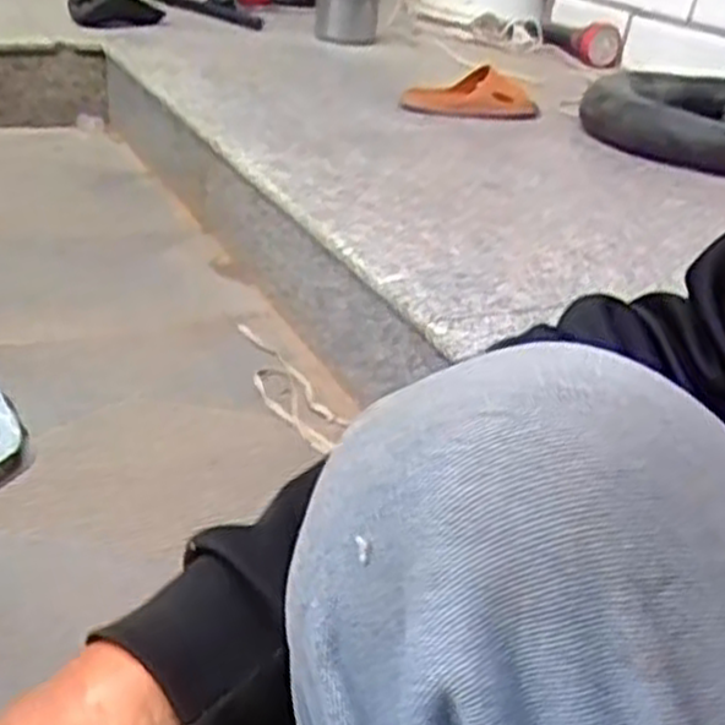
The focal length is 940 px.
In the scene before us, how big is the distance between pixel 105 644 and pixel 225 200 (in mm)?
1133

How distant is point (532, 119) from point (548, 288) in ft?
2.574

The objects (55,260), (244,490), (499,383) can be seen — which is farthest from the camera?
(55,260)

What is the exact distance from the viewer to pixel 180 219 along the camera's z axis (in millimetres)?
1513

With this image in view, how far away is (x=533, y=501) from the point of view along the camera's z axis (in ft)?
0.627

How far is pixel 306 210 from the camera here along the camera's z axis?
1142mm

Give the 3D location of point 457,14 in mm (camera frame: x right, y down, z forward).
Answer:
(220, -820, 2421)

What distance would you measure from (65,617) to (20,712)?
466 mm

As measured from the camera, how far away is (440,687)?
7.15 inches

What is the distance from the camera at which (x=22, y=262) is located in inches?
52.00

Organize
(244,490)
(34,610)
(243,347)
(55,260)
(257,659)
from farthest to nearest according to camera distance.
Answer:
(55,260) → (243,347) → (244,490) → (34,610) → (257,659)

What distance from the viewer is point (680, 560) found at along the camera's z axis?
0.195 meters

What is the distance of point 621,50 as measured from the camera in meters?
2.082

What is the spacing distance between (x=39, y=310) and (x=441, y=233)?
0.502m

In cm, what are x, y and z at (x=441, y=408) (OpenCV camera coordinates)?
(1.8, 1.1, 21.5)

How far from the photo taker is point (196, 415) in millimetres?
1000

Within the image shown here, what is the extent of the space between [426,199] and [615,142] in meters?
0.458

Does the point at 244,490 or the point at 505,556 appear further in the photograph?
the point at 244,490

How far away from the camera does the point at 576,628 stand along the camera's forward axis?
0.616ft

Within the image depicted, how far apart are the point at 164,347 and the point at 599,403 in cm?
96.3

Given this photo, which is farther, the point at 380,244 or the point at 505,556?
the point at 380,244

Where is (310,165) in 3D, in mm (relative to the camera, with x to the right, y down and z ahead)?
(-72, -258, 1309)

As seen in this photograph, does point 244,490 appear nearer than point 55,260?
Yes
